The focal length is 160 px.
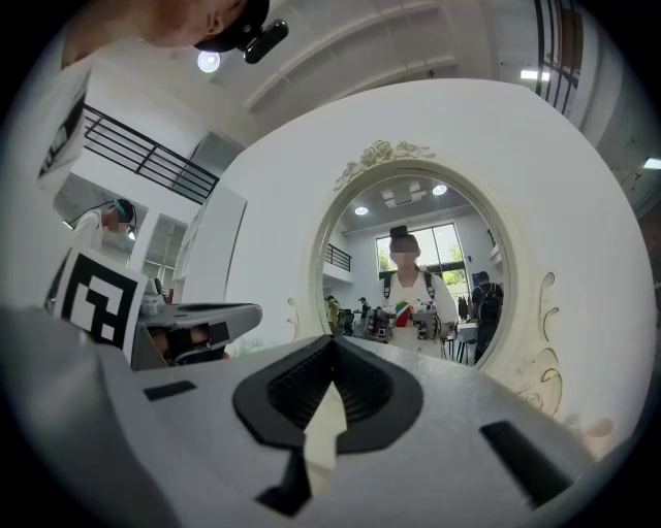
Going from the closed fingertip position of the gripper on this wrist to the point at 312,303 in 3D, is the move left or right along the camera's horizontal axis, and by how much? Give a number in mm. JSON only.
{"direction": "left", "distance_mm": 46}

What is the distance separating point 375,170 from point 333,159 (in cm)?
26.4

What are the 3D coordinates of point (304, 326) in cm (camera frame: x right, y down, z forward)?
(-7.4, 17.8, 38.9)

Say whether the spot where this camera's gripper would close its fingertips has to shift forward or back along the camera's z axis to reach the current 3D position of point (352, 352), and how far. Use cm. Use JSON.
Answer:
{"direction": "back", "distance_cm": 2.3}

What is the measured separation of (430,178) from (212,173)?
4578mm

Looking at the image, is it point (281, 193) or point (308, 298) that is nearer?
point (308, 298)

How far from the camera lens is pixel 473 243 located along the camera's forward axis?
26.0 cm

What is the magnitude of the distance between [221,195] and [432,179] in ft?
3.883

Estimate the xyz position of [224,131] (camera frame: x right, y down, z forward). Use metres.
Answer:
(-3.033, -3.613, 3.112)

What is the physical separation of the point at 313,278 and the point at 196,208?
138.21 inches

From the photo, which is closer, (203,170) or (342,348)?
(342,348)

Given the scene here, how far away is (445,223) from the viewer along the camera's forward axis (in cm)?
30.9

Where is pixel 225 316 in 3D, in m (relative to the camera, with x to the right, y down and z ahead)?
(-0.098, 0.053, 0.123)

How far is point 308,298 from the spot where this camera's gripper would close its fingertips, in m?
0.313

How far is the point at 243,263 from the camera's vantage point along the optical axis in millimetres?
767

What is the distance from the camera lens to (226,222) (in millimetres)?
912

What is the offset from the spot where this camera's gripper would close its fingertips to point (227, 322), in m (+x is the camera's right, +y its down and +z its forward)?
(-0.091, 0.006, 0.017)

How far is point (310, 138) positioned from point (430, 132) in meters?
0.694

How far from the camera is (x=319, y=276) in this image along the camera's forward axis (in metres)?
0.445

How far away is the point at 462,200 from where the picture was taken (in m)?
0.291

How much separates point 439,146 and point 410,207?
0.195 metres

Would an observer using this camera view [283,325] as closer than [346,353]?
No

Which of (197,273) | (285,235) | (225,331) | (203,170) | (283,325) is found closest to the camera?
(225,331)

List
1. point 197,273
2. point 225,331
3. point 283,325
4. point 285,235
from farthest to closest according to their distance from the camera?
point 197,273, point 285,235, point 283,325, point 225,331

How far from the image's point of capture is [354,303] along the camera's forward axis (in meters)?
0.377

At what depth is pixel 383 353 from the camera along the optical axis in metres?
0.080

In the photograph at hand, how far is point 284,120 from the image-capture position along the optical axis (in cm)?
380.2
